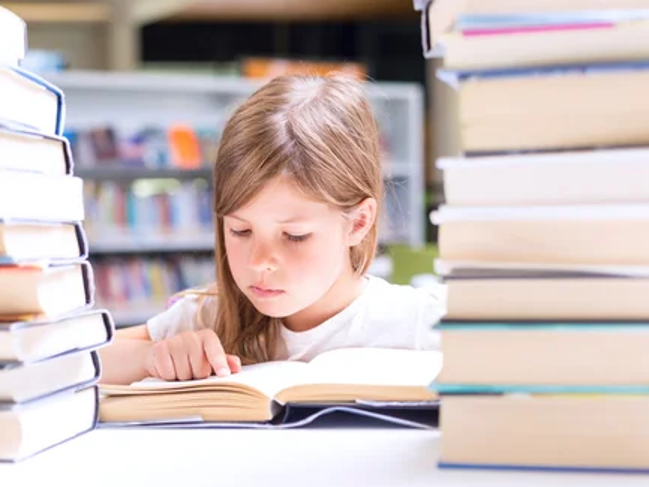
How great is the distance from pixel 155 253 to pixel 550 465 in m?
4.50

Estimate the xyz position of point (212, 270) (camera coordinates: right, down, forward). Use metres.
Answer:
(-0.57, 0.14, 5.05)

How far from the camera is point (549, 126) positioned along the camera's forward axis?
2.13 ft

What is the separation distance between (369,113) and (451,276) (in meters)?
1.02

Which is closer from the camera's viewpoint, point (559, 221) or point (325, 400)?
point (559, 221)

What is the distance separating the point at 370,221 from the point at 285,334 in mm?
220

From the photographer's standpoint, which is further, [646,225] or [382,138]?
[382,138]

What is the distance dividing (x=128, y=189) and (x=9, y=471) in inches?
171

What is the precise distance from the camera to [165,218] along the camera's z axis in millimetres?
4885

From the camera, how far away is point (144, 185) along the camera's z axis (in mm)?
4991

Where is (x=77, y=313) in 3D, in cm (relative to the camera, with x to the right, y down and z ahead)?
(-19, 6, 78)

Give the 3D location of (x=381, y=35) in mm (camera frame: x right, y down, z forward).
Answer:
(601, -2203, 10690)

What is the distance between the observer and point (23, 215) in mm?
745

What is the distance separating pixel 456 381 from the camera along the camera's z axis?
657 millimetres

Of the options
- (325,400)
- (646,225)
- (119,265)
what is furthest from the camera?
(119,265)

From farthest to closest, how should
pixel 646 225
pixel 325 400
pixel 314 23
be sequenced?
pixel 314 23
pixel 325 400
pixel 646 225

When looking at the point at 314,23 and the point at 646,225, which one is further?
the point at 314,23

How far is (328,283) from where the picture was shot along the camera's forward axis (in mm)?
1441

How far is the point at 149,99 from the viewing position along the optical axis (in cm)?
509

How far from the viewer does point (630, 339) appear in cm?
64

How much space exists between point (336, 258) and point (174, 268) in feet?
11.8

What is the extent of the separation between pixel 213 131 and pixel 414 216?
1344mm

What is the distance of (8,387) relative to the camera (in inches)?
28.1
